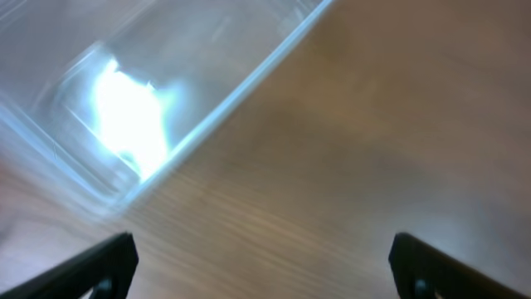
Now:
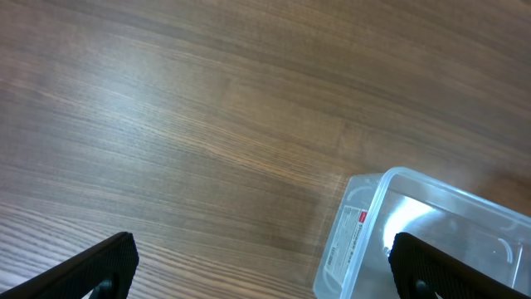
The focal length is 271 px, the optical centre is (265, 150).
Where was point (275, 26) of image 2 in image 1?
out of view
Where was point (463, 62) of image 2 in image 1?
[473, 32]
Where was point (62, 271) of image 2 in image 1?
on the gripper
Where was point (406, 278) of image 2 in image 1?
on the gripper
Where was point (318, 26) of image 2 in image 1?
out of view
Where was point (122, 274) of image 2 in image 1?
on the gripper
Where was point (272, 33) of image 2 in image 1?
out of view
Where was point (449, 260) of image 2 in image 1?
on the gripper
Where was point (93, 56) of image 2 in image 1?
out of view
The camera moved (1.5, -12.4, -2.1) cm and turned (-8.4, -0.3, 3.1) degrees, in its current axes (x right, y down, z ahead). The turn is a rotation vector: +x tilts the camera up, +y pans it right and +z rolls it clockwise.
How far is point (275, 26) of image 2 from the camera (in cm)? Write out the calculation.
Same point in image 1: out of view, so can't triangulate
Estimated depth ≈ 35.5 cm
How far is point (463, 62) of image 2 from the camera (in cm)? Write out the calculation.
Same point in image 1: (473, 32)
Lens distortion: small
With the camera's turn undone = (473, 32) rotated by (8.4, 0.3, -3.1) degrees = (484, -32)
Shift in y = -32 − 62 = -94 px
Pixels from centre = -32 − 150 = -182 px
Depth = (focal length × move down − pixels from centre × move ahead) / shift = (271 × (-12.4) − (-182) × (-2.1)) / (-94) = (-3360.4 − 382.2) / (-94) = -3742.6 / (-94) = 39.8 cm
